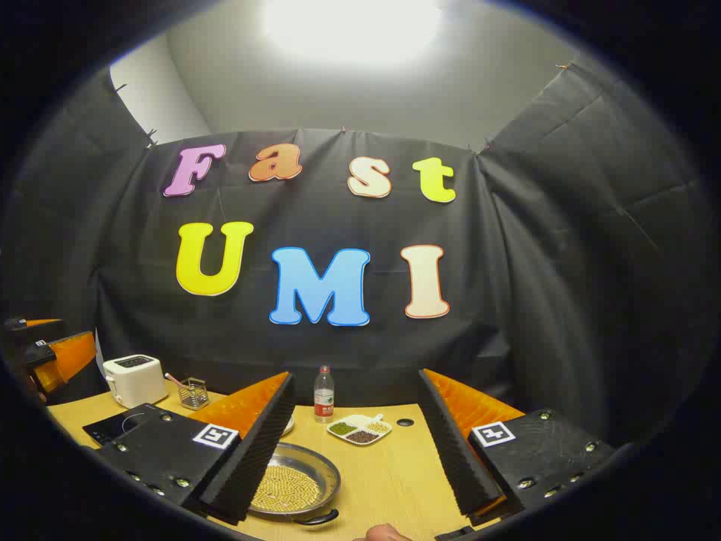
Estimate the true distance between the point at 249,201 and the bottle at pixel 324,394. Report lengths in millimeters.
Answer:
approx. 826 millimeters
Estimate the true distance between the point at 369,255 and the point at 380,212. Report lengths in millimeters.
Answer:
approx. 200 millimeters
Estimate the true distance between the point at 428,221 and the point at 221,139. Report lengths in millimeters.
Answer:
approx. 1099 millimeters
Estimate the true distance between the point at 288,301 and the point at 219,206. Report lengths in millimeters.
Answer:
approx. 528 millimeters
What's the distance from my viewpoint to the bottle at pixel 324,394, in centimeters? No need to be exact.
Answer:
approx. 60 centimeters
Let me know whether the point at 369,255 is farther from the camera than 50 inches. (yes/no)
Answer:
no
